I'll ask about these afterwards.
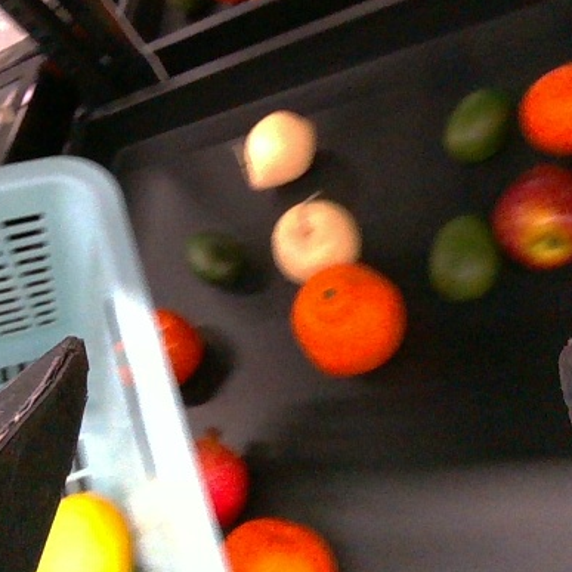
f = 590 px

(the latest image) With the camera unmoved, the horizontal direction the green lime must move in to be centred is left.
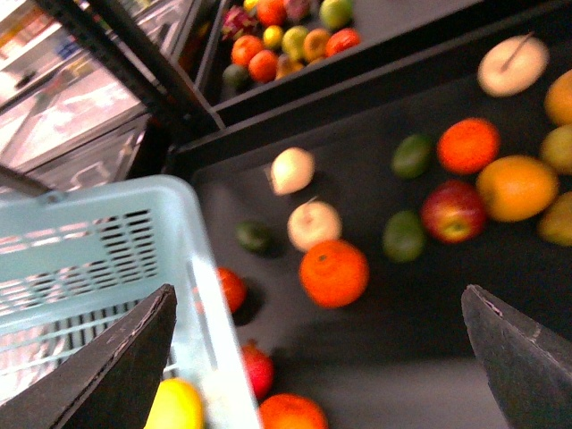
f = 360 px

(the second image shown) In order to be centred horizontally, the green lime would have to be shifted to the left.
